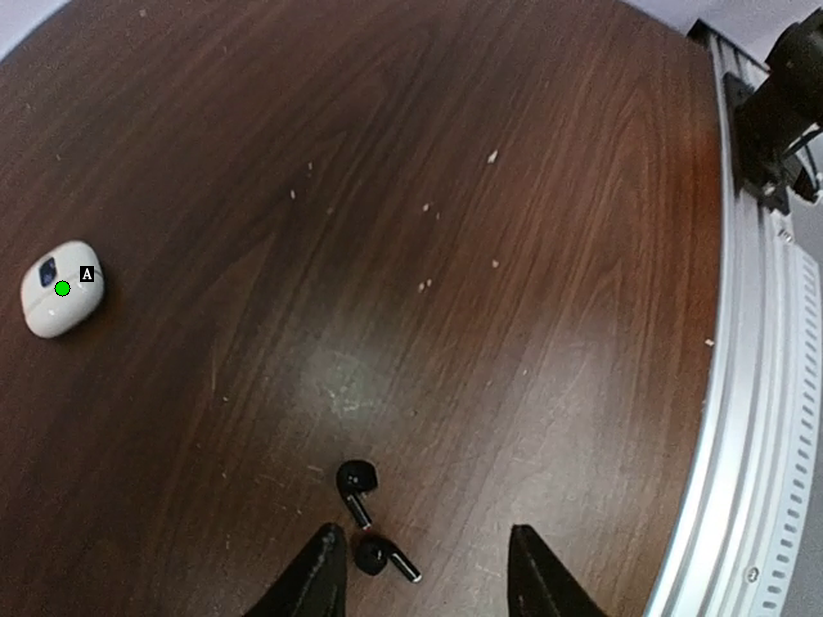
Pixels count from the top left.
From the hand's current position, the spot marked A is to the left.
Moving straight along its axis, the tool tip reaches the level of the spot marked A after 96mm.
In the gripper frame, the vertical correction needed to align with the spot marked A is 33mm up.
